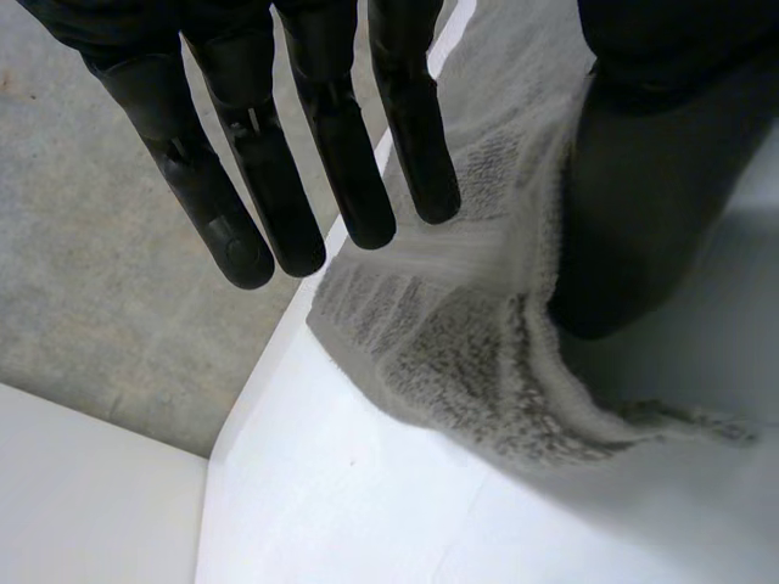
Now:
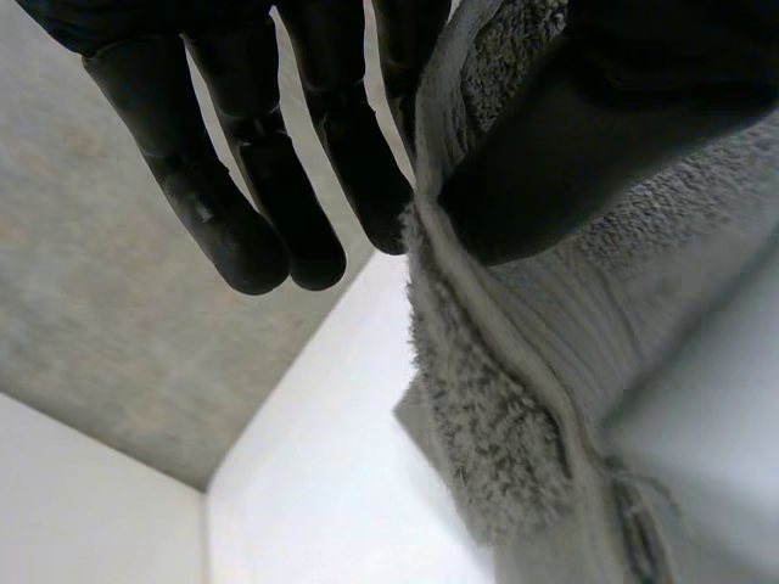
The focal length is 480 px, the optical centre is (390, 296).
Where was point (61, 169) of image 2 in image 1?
out of view
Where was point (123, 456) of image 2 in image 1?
[114, 427]
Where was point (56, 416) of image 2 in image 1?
[37, 391]
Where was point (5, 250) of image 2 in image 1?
out of view
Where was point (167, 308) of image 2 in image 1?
[136, 263]
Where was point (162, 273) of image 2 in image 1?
[124, 224]
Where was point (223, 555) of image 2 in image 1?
[209, 523]
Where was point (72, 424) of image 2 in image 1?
[55, 397]
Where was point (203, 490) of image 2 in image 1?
[207, 457]
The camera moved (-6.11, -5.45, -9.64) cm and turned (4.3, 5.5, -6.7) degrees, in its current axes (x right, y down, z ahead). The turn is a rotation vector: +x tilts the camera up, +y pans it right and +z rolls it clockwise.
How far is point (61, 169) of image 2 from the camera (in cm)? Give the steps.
Same point in image 1: out of view, so can't triangulate
Depth: about 60.3 cm
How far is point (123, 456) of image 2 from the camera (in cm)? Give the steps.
Same point in image 1: (114, 427)
Lens distortion: small
Corrected for the turn = (114, 427) rotated by (-4.3, -5.5, 6.7) degrees = (25, 437)
Parallax in x = 25 - 123 = -98 px
Pixels from centre = 25 - 390 = -365 px
Depth = (focal length * move right - pixels from centre * move ahead) / parallax = (480 * (-6.11) - (-365) * (-9.64)) / (-98) = (-2932.8 - 3518.6) / (-98) = -6451.4 / (-98) = 65.8 cm
